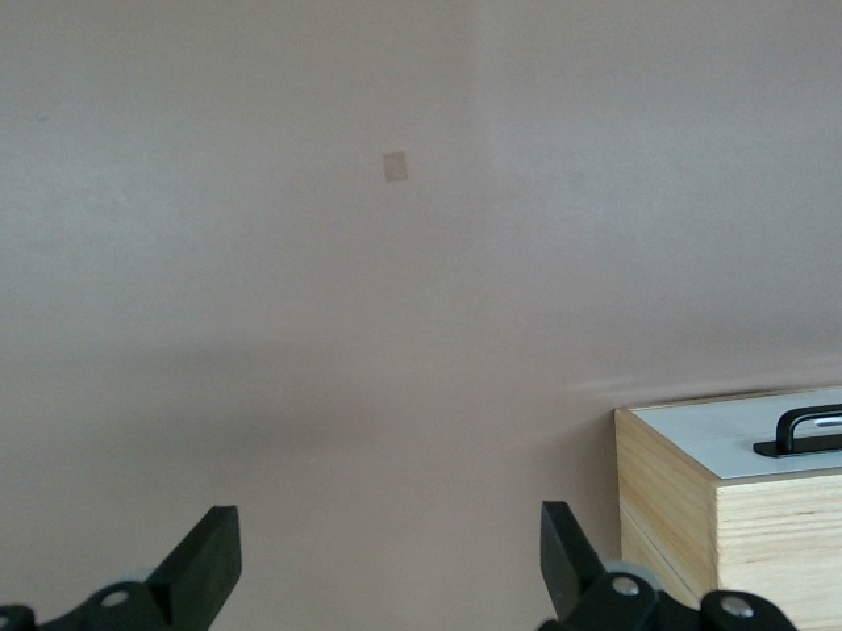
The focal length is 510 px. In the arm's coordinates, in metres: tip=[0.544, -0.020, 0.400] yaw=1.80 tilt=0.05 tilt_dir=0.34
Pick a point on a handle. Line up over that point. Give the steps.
Handle: pixel (784, 446)
Going straight down, the gripper lands at: (414, 324)
Gap right in the image ≈ 0.312 m
Gap up in the image ≈ -0.087 m
Image right, in the arm's axes = (cos(yaw), sin(yaw)) = (cos(1.80), sin(1.80)) = (-0.227, 0.974)
Image up, in the arm's axes = (-sin(yaw), cos(yaw)) = (-0.974, -0.227)
Move = gap right × image right + gap up × image up = 0.312 × (-0.227, 0.974) + (-0.087) × (-0.974, -0.227) = (0.014, 0.324) m
Goal = tip + move = (0.544, -0.020) + (0.014, 0.324) = (0.558, 0.304) m
Distance to move = √(0.014² + 0.324²) = 0.324 m
Lined up before moving (within 0.02 m)? 0.324 ≥ 0.02, so no
